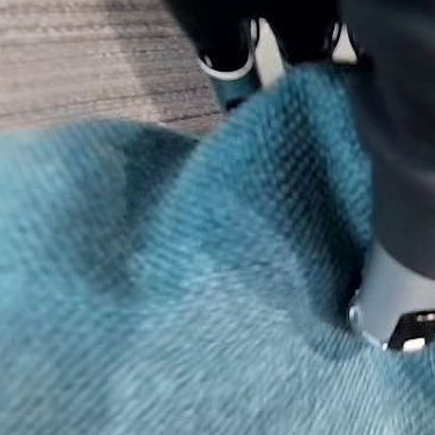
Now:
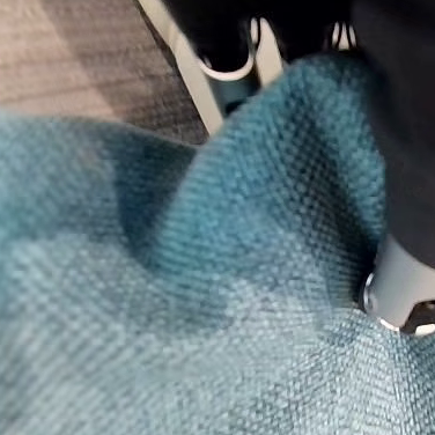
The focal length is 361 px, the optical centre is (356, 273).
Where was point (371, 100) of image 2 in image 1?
on the gripper
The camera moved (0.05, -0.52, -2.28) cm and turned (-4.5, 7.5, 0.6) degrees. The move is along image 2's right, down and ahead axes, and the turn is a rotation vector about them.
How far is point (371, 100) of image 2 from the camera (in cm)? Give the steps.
Same point in image 1: it moves with the camera, so can't triangulate
Depth ≈ 6.7 cm
